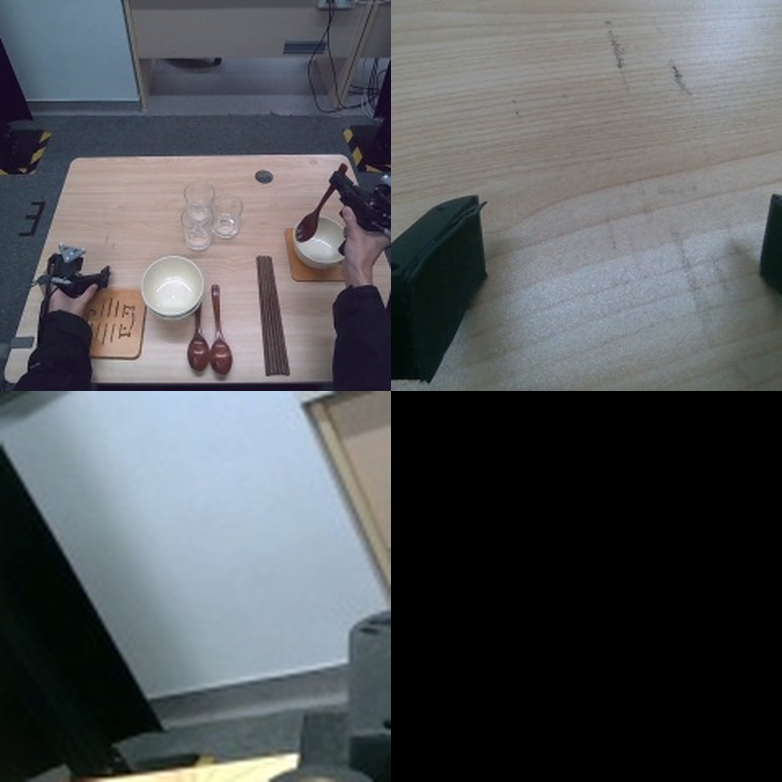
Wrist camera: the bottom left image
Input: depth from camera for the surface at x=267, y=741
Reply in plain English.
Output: Looking through the camera, the surface at x=267, y=741 is about 1.78 m away.
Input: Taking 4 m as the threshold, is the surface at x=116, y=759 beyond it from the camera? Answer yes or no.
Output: No
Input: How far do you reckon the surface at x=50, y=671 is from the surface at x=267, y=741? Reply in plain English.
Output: Between the surface at x=50, y=671 and the surface at x=267, y=741, the distance is 0.50 m.
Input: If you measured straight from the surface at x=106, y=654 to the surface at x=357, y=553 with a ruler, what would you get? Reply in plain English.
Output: The Euclidean distance from the surface at x=106, y=654 to the surface at x=357, y=553 measures 0.60 m.
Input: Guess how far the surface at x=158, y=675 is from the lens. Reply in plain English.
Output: The camera is separated from the surface at x=158, y=675 by 2.04 m.
